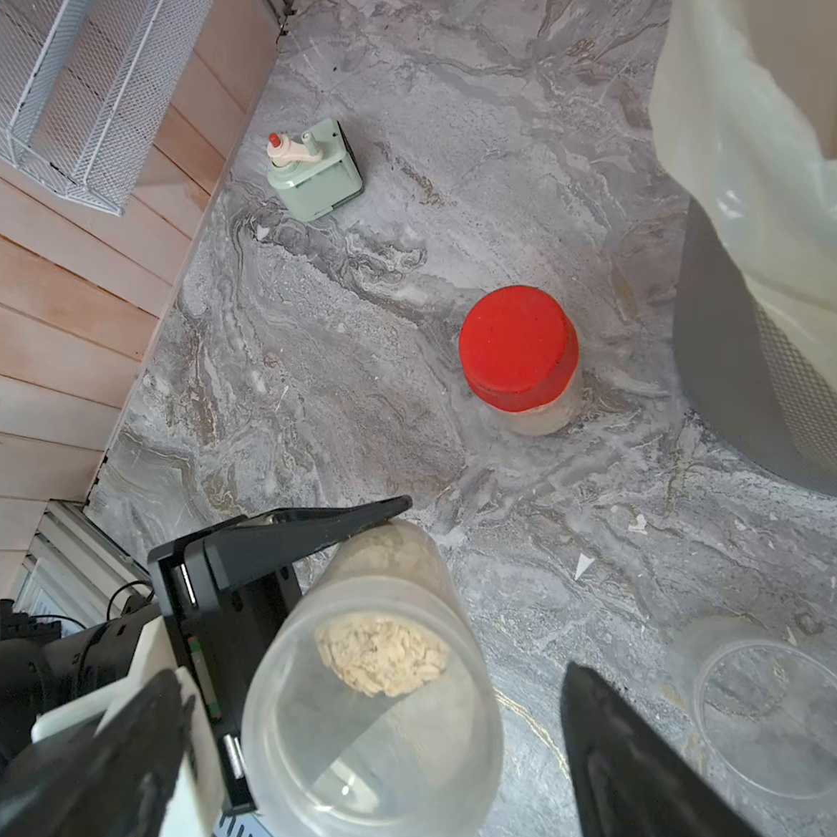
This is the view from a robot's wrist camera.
the red lid at [518, 341] width, estimated:
6.6 centimeters
